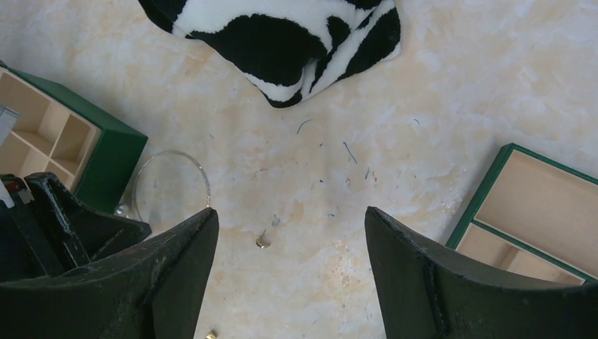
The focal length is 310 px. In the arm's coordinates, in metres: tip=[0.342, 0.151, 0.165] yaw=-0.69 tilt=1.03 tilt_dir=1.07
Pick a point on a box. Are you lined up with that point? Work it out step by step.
Box: at (526, 231)
Spot straight below the gripper: (340, 212)
Offset right in the image: about 0.153 m
Offset up in the image: about -0.015 m
Image right, in the arm's axes = (cos(yaw), sin(yaw)) = (cos(-0.69), sin(-0.69)) = (0.771, -0.637)
Image up, in the arm's axes = (-sin(yaw), cos(yaw)) = (0.637, 0.771)
Move = offset right * image right + offset up * image up = 0.153 * (0.771, -0.637) + (-0.015) * (0.637, 0.771) = (0.108, -0.109) m
Goal = tip + move = (0.342, 0.151) + (0.108, -0.109) = (0.450, 0.042) m
Length of the move = sqrt(0.108^2 + (-0.109)^2) = 0.153 m
Lined up (within 0.02 m)? 0.153 >= 0.02, so no
